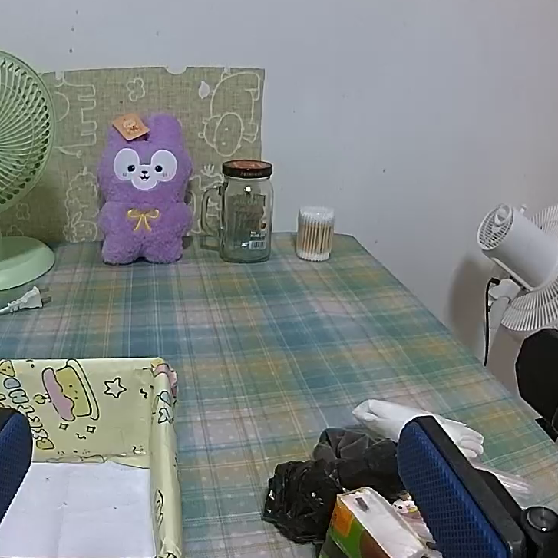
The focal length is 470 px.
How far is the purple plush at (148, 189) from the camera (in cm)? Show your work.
Physical size ≈ 12.5 cm
Opposite edges: (100, 189), (185, 189)
Size in pixels = 185 - 100 = 85 px
Distance from the camera = focal length × physical size / size in pixels = 470 × 12.5 / 85 = 69.1 cm
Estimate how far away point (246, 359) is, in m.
0.473
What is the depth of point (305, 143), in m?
0.761
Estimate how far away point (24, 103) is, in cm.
51.8
